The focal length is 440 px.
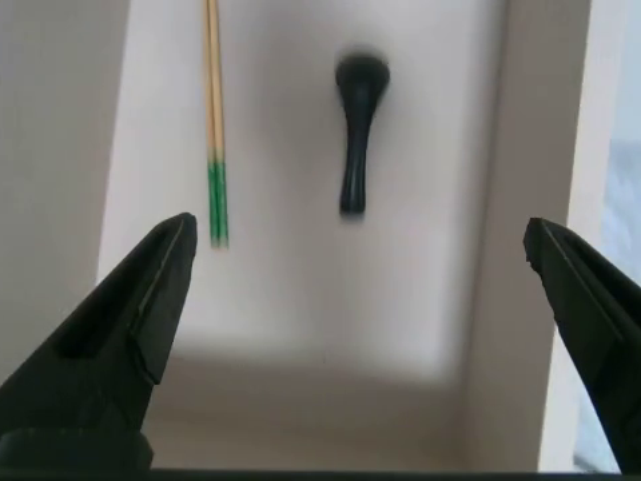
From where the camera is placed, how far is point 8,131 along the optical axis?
267 mm

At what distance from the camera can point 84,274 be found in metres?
0.349

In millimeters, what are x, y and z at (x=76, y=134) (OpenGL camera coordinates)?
(-178, 78, -323)

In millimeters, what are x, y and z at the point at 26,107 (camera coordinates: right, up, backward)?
(-184, 83, -277)

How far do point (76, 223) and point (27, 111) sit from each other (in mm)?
89

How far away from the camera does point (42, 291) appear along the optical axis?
1.010ft

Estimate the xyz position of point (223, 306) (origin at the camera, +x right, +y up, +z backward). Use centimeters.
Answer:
(-6.5, -4.4, -29.5)

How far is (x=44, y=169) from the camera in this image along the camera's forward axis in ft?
0.979

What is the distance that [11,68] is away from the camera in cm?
26.4

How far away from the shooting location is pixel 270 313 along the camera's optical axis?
295mm

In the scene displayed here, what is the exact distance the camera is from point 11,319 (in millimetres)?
283

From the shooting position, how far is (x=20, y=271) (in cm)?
28.8

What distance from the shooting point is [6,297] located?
10.95 inches
